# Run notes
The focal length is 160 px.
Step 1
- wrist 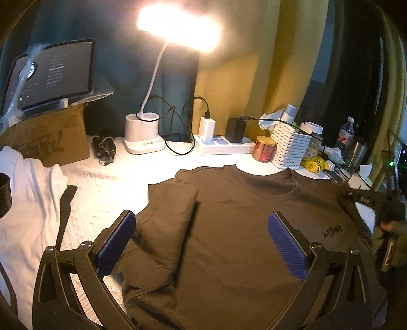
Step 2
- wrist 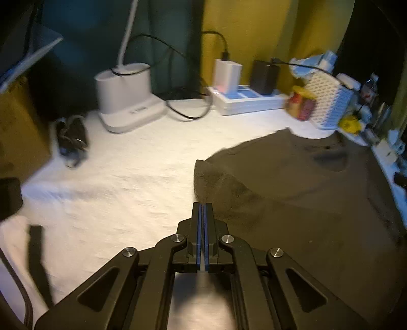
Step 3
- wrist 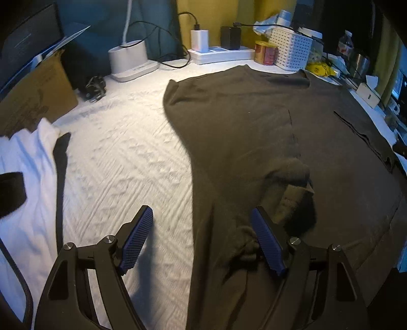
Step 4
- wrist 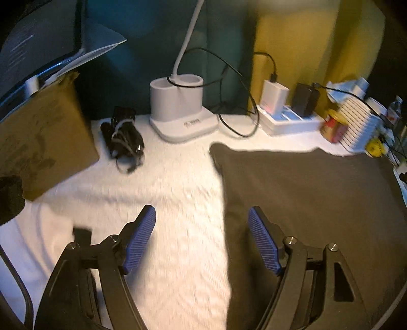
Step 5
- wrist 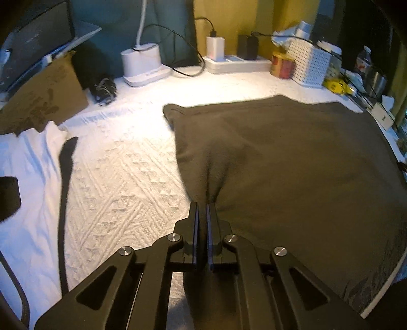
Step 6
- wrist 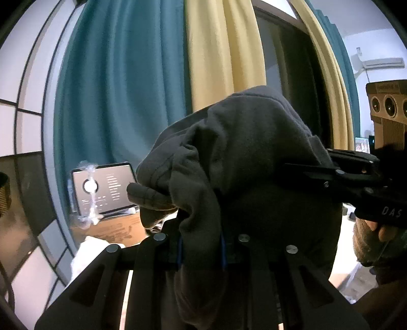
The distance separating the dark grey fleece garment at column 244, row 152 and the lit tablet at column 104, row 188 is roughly 462 mm.
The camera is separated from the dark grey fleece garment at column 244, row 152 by 100 mm.
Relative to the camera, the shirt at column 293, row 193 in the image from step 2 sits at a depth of 149 mm.
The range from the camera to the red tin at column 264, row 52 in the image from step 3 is 288 mm.
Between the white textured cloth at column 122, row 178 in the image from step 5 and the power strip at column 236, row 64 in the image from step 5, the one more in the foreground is the white textured cloth.
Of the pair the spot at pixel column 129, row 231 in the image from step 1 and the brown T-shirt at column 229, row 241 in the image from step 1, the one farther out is the brown T-shirt at column 229, row 241 in the image from step 1.
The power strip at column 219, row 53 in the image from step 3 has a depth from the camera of 292 mm.
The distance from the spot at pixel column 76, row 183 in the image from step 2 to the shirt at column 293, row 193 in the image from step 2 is 238 mm.
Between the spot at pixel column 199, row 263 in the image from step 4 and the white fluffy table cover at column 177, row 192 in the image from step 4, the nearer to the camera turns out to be the spot at pixel column 199, row 263 in the image from step 4.
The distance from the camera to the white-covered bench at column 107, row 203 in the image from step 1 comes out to 214 mm.
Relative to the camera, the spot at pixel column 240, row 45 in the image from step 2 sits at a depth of 207 mm.
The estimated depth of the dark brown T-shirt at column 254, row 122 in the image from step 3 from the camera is 173 mm.
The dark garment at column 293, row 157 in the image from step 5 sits 157 mm from the camera.
